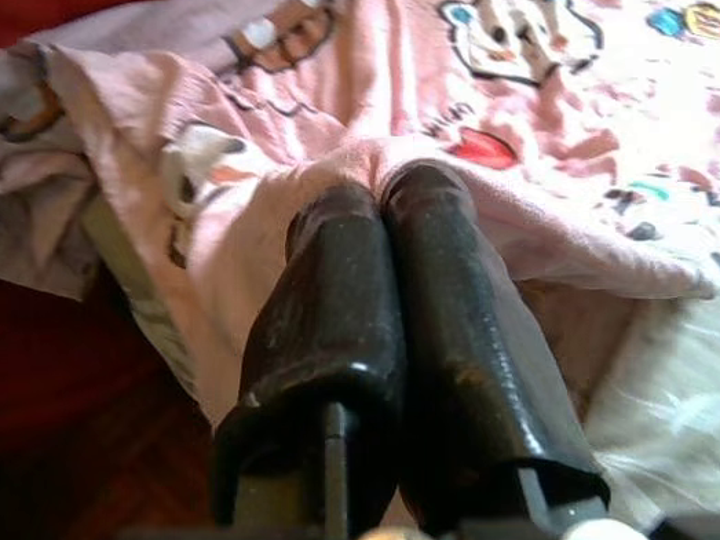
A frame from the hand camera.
is the camera less than 100 centimetres away from the surface at (141,312)
(Y/N)
Y
Looking at this photo, what's the depth of the surface at (668,324) in centimetres? Round it. Don't use digits.
forty-one centimetres
The surface at (567,4) is how far from the surface at (668,324) in centimetres? Round it. Don't use digits.
forty-four centimetres
Give the depth of the surface at (43,353) relative to the camera. Measure in centimetres. Round it. Don't use digits.
seventy-eight centimetres
